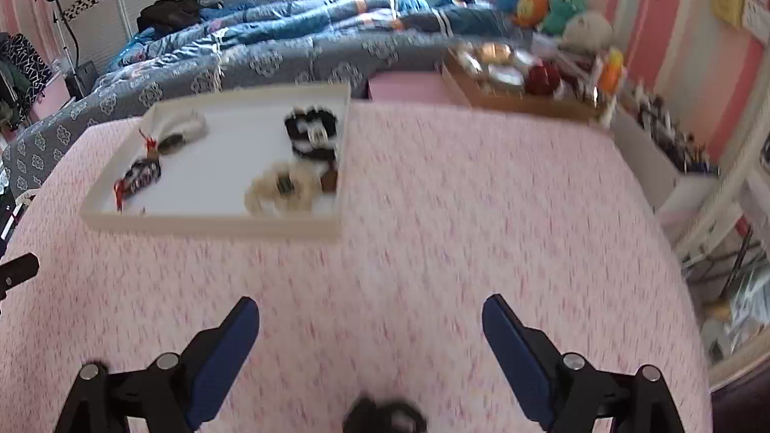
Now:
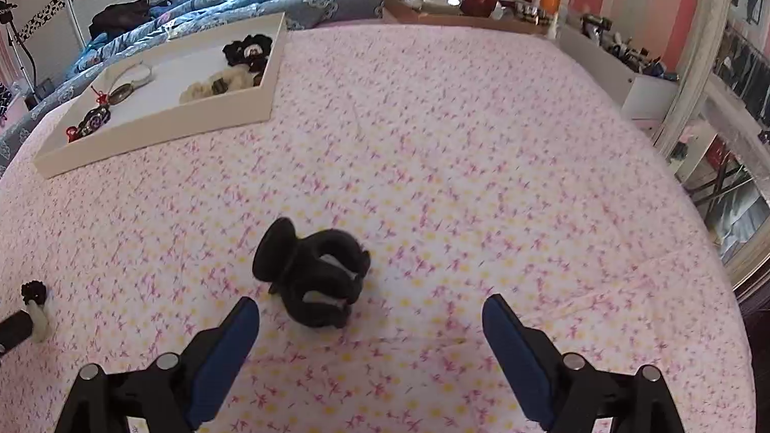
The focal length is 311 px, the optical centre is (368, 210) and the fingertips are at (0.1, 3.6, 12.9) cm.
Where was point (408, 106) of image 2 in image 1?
[472, 241]
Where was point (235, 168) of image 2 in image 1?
[305, 296]
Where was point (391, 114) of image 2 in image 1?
[456, 252]
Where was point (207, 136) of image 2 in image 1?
[274, 245]
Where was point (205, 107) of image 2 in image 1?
[274, 224]
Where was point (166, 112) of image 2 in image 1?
[232, 218]
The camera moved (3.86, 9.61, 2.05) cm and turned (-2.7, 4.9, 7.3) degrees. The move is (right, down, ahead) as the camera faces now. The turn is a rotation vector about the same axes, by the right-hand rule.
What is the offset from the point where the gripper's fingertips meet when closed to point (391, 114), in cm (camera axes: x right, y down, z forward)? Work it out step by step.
Match in image 1: (456, 252)
Lens distortion: small
Corrected for the turn = (456, 252) rotated by (2.7, -4.9, -7.3) degrees = (431, 227)
Parallax in y = 227 − 114 = 113 px
Pixels from centre = 227 − 210 = 17 px
Depth = (focal length × move down − pixels from centre × move ahead) ÷ parallax = (311 × 9.61 − 17 × 2.05) ÷ 113 = (2988.71 − 34.85) ÷ 113 = 2953.86 ÷ 113 = 26.1 cm
Right of the camera ≈ 2.0 cm
Down from the camera ≈ -8.4 cm
Offset = (right, down, depth) − fingertips = (2.0, -8.4, 26.1) − (0.1, 3.6, 12.9) = (1.9, -12.0, 13.2) cm
Between the fingers? no
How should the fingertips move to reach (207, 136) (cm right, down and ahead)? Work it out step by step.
Match in image 1: (274, 245)
Lens distortion: too large to triangulate
Depth ≈ 24.3 cm
Right of the camera ≈ -14.2 cm
Down from the camera ≈ -6.6 cm
Offset = (right, down, depth) − fingertips = (-14.2, -6.6, 24.3) − (0.1, 3.6, 12.9) = (-14.3, -10.2, 11.4) cm
Between the fingers? no
